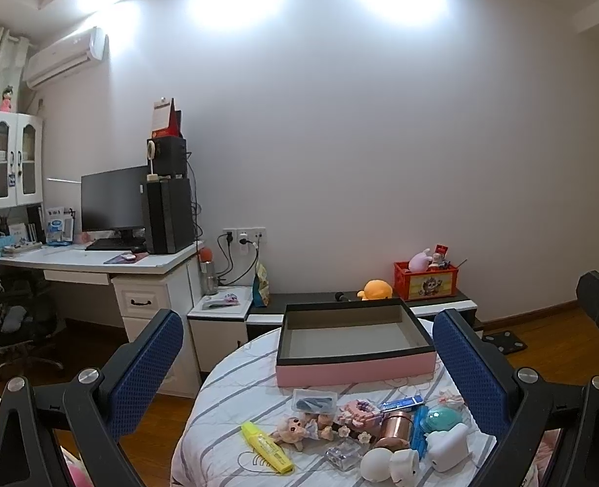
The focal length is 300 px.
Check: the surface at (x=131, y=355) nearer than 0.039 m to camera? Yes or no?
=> no
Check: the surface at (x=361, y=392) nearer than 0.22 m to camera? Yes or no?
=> no
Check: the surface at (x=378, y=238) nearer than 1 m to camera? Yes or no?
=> no
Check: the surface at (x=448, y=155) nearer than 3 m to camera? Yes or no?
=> yes
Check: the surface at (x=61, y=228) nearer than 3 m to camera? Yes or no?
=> yes
